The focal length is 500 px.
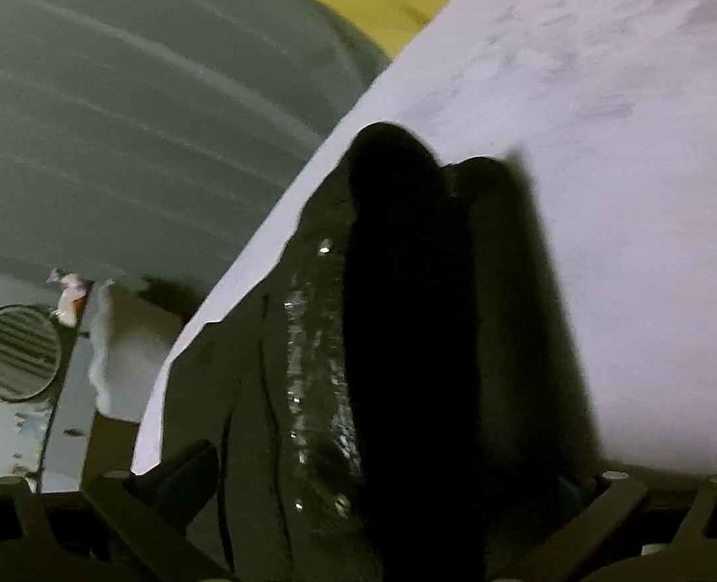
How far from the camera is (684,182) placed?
0.367ft

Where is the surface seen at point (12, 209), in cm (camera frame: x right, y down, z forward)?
(-122.1, -31.8, 144.6)

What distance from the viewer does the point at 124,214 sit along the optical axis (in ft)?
4.797

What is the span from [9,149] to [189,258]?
0.731 m

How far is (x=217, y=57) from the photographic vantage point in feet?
3.174

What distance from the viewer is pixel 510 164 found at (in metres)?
0.177

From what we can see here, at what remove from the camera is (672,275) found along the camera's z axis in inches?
4.31

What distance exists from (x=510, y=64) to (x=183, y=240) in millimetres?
1498

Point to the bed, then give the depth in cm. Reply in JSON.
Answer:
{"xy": [689, 144], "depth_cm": 11.2}

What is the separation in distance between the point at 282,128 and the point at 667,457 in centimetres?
115.1

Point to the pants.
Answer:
[409,312]

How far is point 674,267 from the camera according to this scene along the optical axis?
0.109 metres

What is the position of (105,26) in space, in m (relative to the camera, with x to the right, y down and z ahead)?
(-0.559, -0.604, 0.898)

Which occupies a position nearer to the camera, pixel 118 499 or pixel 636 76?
pixel 118 499

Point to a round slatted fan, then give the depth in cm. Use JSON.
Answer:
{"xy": [16, 352], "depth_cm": 181.0}

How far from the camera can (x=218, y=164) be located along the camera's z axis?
1.262m

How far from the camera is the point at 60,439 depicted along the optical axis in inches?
58.61

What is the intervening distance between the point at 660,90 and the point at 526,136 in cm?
6.0

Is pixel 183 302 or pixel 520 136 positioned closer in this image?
pixel 520 136

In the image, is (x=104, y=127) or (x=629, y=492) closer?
(x=629, y=492)
